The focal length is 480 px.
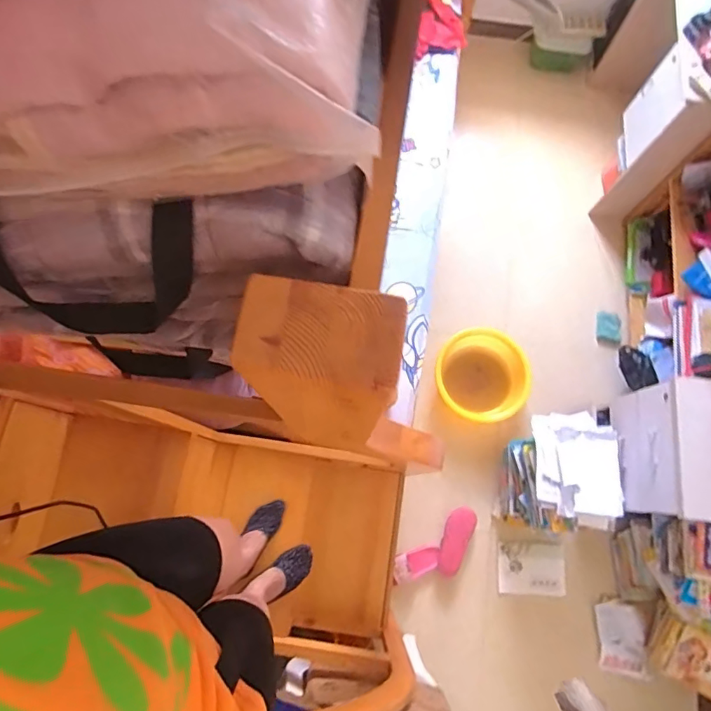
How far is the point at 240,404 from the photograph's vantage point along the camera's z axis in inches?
23.65

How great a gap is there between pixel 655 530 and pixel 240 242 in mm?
1829

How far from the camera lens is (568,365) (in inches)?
84.05

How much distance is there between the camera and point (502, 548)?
1816 millimetres

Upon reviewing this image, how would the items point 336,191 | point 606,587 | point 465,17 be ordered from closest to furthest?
point 336,191, point 606,587, point 465,17

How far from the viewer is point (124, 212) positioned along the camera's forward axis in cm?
34.9

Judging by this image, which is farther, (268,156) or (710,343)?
(710,343)

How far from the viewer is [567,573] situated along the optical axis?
1871 millimetres

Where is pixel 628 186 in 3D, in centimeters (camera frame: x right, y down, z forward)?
(114.1, -70.4, 201.2)

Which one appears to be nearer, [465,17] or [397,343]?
[397,343]

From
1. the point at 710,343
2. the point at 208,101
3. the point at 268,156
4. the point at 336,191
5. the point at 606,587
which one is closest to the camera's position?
the point at 208,101

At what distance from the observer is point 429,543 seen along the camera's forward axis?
1.762 metres

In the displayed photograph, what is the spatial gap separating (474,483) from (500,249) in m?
1.285

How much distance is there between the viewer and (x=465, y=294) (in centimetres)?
256.4

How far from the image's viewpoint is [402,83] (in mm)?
409

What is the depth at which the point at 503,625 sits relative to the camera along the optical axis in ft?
5.545

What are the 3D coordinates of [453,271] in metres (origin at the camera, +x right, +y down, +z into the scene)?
(0.534, -0.458, 2.631)

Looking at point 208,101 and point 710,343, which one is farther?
point 710,343

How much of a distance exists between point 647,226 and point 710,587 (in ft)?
4.684

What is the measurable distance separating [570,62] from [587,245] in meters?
0.890

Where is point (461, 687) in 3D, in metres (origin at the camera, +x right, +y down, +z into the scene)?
(0.347, 1.084, 1.573)

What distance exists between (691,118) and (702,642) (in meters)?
1.796

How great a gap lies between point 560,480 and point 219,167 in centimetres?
151.6
